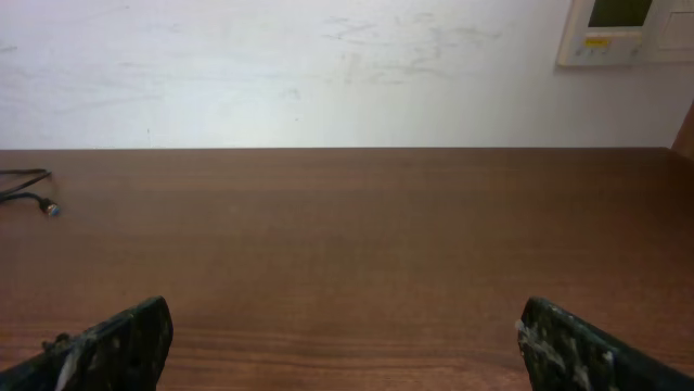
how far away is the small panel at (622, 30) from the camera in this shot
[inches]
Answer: Roughly 20.2 inches.
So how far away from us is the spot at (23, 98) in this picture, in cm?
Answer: Roughly 58.9 centimeters.
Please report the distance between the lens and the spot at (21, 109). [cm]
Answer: Roughly 59.9 centimeters.
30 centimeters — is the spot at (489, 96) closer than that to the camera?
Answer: No.
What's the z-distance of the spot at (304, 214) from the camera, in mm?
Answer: Roughly 445 millimeters.
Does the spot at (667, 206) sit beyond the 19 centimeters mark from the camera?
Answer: Yes.
